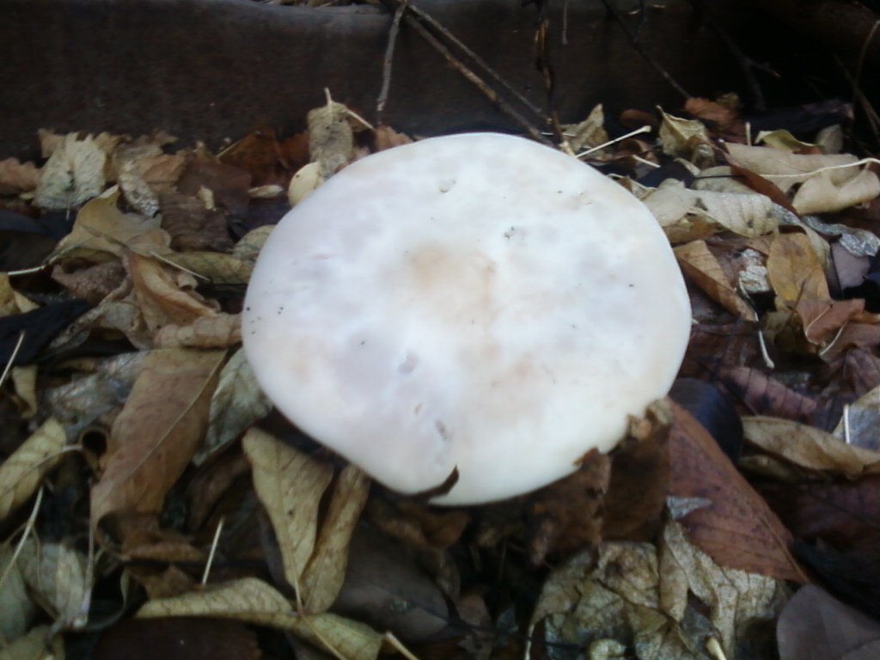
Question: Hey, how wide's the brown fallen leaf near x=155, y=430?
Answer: 2.3 cm

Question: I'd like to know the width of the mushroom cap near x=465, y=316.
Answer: 10.7 cm

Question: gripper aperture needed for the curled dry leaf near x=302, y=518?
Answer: 2.6 cm

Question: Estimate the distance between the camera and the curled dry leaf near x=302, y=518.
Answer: 25.3 cm

